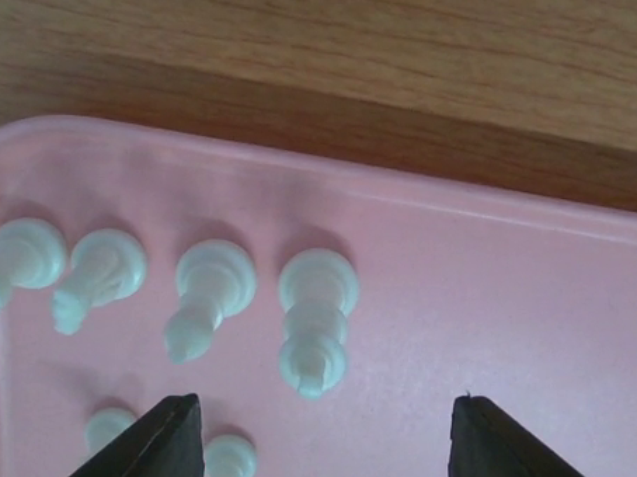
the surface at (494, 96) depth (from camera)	12.3 cm
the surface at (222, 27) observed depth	11.9 cm
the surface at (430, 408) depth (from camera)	15.1 cm
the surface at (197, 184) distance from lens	12.9 cm
